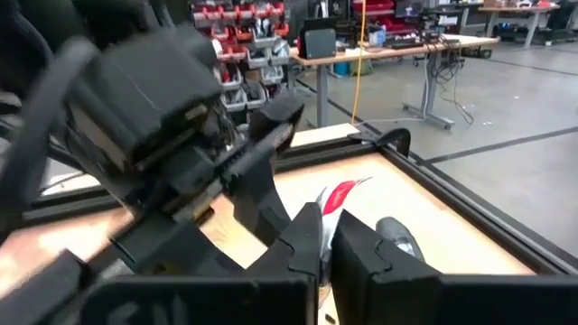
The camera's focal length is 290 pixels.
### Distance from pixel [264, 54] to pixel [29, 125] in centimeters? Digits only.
211

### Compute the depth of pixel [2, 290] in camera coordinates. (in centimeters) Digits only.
40

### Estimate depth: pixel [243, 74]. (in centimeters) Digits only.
214

